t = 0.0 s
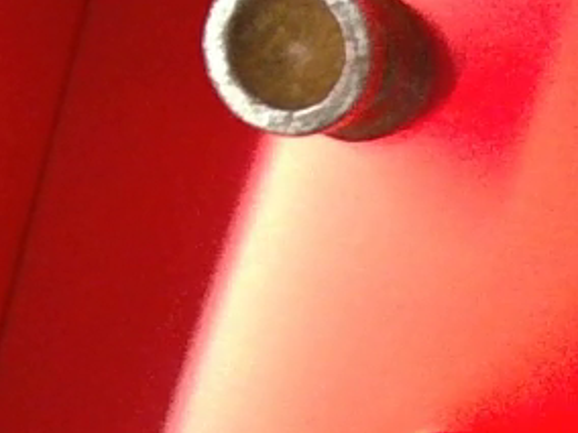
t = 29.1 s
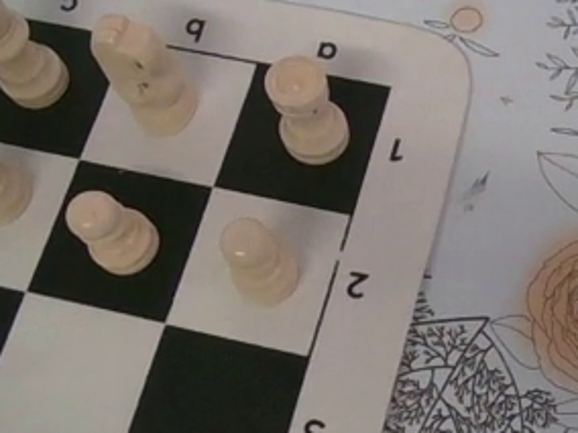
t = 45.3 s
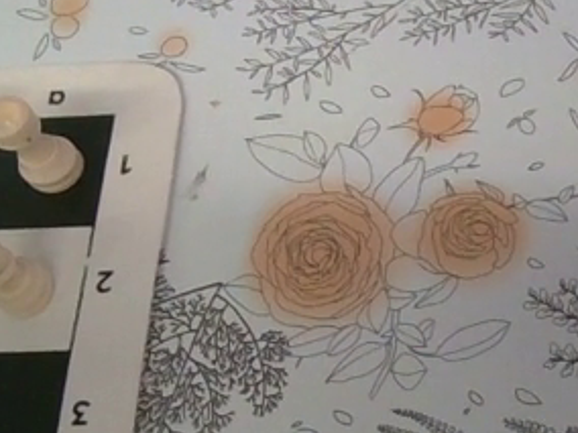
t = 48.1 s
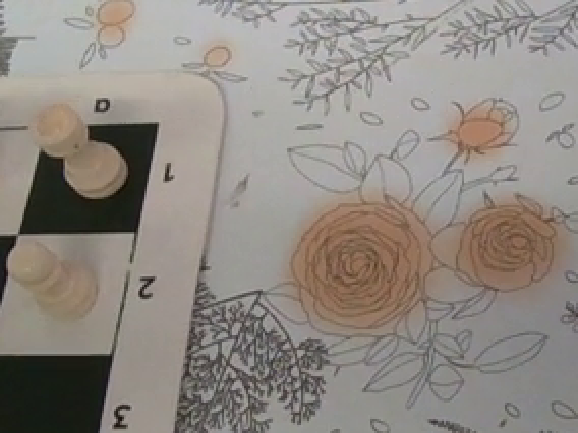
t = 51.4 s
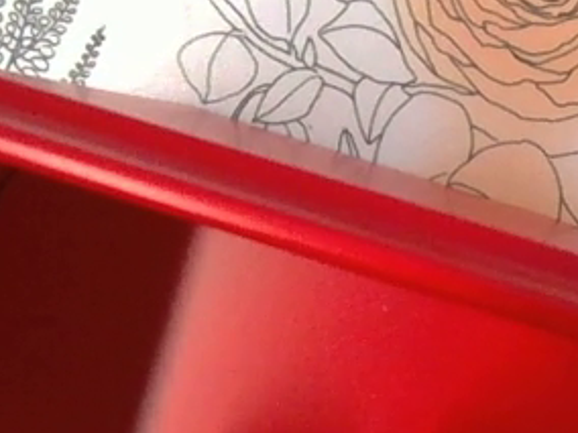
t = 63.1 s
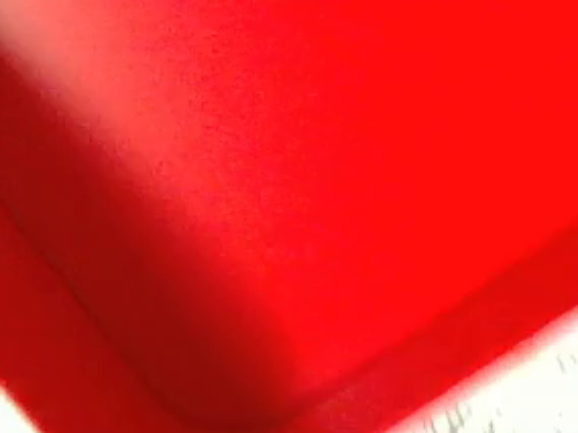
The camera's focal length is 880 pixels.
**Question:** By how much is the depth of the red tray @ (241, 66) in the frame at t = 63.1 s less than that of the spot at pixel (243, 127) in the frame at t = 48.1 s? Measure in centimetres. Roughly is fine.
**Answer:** 7 cm.

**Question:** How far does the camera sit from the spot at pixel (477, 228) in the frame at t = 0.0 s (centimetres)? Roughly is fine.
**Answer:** 10 cm.

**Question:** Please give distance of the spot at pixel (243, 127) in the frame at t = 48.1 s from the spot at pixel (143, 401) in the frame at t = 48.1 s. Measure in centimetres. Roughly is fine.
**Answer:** 9 cm.

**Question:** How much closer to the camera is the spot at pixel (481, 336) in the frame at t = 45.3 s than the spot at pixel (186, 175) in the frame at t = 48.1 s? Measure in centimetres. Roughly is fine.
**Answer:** 5 cm.

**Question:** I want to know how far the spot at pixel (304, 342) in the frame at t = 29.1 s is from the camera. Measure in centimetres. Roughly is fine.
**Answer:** 21 cm.

